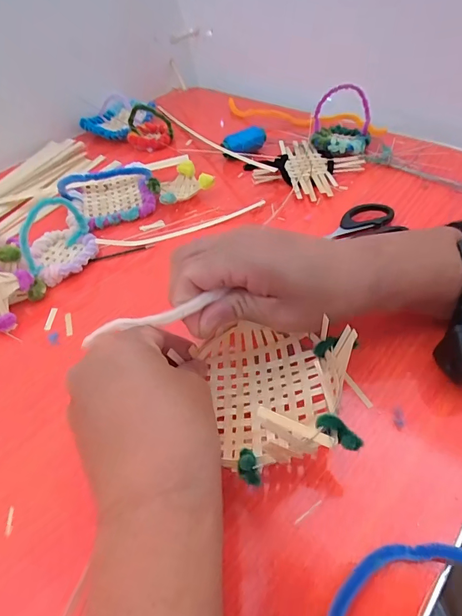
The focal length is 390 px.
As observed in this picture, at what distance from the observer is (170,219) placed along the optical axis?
406mm

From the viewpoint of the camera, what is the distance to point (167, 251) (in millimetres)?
374

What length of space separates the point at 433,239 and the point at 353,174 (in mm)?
205

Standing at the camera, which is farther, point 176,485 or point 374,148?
point 374,148

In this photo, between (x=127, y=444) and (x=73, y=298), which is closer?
(x=127, y=444)

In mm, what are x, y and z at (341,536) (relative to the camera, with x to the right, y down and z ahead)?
(58, 120, 206)

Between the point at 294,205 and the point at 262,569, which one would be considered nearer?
the point at 262,569

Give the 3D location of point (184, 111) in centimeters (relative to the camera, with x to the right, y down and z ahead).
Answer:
(-7.7, -32.5, 64.8)

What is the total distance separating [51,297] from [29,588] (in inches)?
8.59

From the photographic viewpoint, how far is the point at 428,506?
0.699ft

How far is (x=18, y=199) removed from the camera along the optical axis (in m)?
0.44

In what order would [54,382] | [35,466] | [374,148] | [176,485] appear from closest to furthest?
1. [176,485]
2. [35,466]
3. [54,382]
4. [374,148]

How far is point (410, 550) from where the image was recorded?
195mm

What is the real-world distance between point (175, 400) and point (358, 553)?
0.12 metres

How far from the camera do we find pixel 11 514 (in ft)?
0.74

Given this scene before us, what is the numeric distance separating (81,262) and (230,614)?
289mm

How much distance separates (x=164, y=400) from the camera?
0.18 metres

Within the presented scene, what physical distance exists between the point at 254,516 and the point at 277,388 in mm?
76

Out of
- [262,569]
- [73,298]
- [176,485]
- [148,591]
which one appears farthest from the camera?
[73,298]

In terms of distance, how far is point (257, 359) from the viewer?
0.28 m

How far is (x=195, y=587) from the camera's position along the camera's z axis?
0.456 ft

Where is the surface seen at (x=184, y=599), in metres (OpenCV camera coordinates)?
(-0.016, 0.100, 0.135)

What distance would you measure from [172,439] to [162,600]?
5.6 cm
